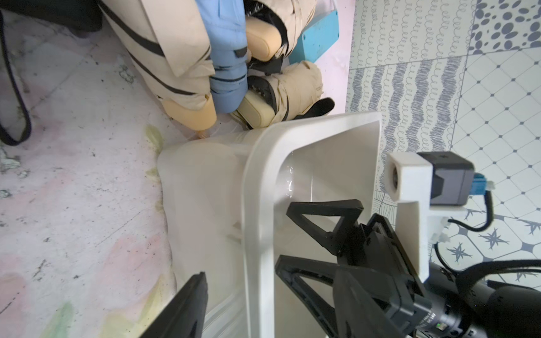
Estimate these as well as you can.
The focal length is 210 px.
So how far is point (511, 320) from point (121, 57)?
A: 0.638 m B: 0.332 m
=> B
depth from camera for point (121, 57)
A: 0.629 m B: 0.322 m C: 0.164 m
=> C
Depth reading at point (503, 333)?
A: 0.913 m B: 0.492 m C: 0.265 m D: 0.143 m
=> D
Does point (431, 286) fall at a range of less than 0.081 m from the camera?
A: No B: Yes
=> A
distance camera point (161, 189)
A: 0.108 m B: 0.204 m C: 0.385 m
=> B
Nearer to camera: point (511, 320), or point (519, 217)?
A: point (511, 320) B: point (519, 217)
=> A
